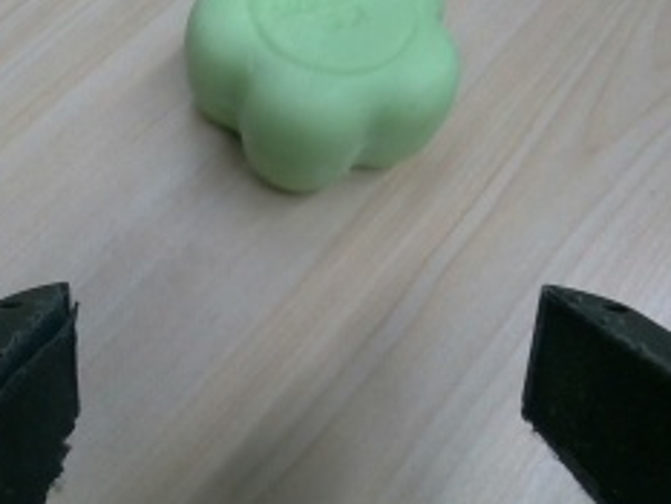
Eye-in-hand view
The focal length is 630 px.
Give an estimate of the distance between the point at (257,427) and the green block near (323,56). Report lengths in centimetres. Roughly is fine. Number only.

8

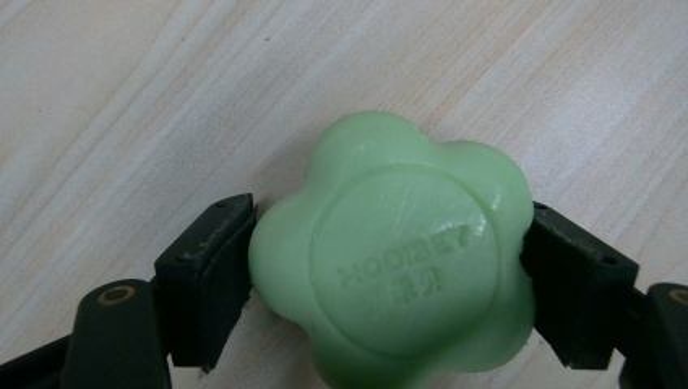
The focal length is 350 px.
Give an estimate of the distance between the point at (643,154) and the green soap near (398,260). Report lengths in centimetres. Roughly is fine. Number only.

10

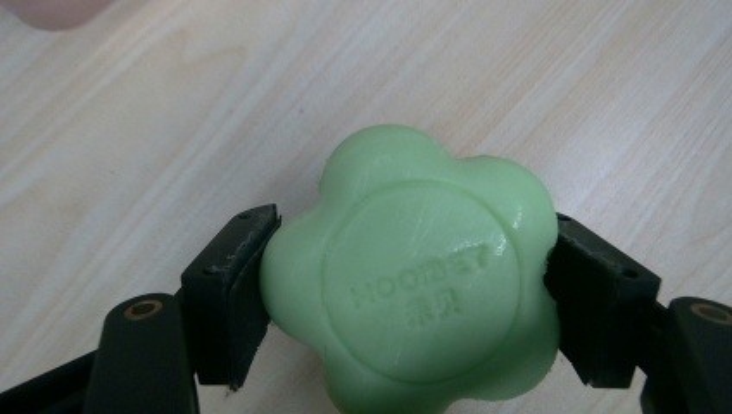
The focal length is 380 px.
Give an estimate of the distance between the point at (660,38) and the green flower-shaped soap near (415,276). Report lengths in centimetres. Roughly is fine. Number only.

14

